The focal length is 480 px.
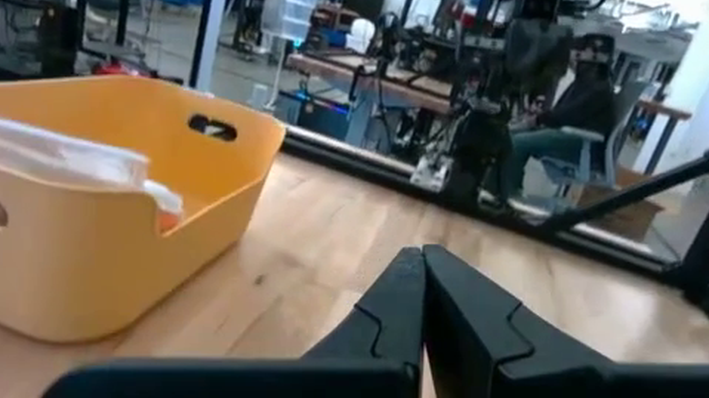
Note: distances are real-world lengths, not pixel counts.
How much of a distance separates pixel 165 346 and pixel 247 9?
15.868ft

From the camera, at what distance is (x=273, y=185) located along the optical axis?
670 millimetres

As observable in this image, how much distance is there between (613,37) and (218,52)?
4758 millimetres

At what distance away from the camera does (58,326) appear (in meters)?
0.307

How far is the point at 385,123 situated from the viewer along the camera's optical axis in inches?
94.92

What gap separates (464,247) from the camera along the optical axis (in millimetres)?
642

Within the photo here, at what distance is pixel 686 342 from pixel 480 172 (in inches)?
13.64

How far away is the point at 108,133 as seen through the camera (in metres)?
0.501

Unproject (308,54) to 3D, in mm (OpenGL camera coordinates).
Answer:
(-228, 724, -2384)

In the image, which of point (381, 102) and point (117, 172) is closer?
point (117, 172)

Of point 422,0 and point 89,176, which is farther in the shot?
point 422,0

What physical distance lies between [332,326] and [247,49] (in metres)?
4.748

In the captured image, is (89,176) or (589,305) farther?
(589,305)

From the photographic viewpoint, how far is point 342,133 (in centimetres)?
254.6

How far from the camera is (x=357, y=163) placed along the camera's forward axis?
80.5 cm

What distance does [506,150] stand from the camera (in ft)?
2.363

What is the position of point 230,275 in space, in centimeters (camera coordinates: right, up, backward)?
(-11.3, -7.0, -44.5)
